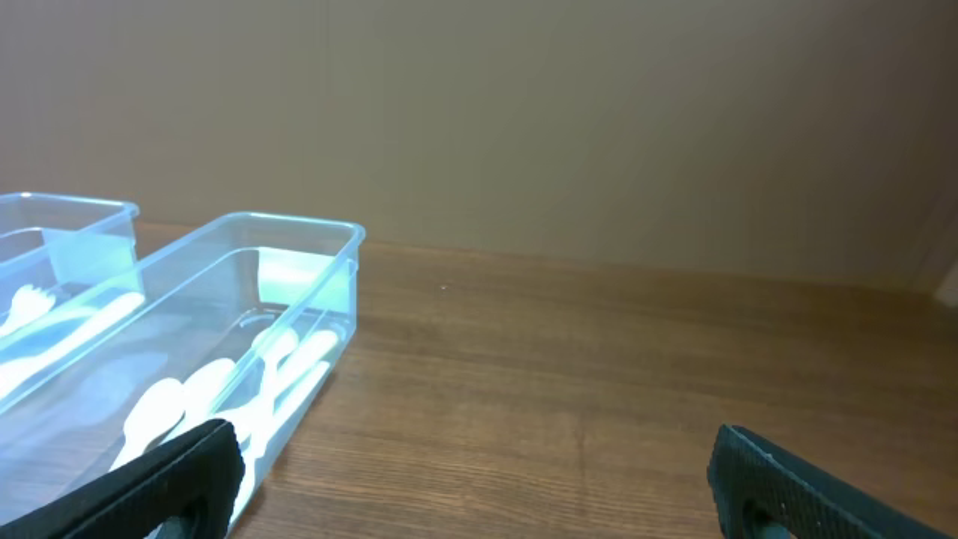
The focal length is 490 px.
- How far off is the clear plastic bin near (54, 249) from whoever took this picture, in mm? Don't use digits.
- Four hundred sixteen millimetres.
